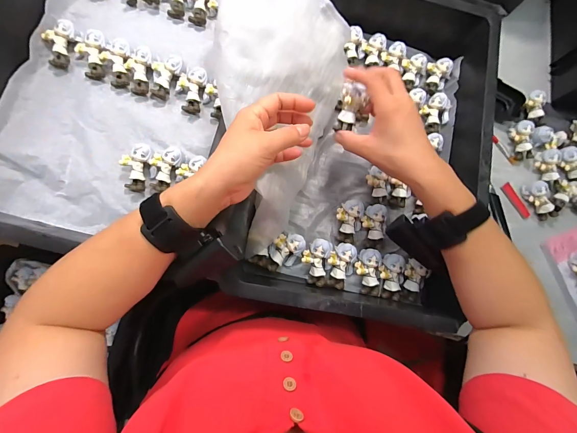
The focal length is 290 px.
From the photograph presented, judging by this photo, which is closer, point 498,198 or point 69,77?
point 69,77

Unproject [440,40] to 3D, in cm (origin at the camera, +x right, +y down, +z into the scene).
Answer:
(23.7, -27.4, 44.9)

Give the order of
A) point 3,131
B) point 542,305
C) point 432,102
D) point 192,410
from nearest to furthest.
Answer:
point 192,410 < point 542,305 < point 3,131 < point 432,102

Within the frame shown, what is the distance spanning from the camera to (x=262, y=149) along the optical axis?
0.819ft

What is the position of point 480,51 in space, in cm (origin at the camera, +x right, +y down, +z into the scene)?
(27.7, -23.8, 41.6)

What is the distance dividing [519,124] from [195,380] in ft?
1.893

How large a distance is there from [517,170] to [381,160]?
318 millimetres

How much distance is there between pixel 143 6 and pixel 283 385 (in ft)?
1.735

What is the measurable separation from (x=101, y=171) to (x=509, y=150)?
0.620 meters

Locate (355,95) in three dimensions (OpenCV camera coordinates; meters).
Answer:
(0.079, -0.144, 0.342)

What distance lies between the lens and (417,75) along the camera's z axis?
0.469 m

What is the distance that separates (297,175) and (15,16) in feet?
1.261

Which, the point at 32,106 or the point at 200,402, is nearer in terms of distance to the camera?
the point at 200,402

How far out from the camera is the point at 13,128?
0.367 m

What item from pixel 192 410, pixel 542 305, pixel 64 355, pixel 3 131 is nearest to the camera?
pixel 192 410

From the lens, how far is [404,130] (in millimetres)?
296

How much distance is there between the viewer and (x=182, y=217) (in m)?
0.244

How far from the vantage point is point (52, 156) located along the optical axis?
372mm

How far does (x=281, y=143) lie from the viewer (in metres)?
0.261

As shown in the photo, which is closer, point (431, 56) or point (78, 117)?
point (78, 117)

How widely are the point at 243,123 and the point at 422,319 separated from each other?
29.4 cm

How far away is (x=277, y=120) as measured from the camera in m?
0.311

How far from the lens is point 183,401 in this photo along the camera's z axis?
218 mm
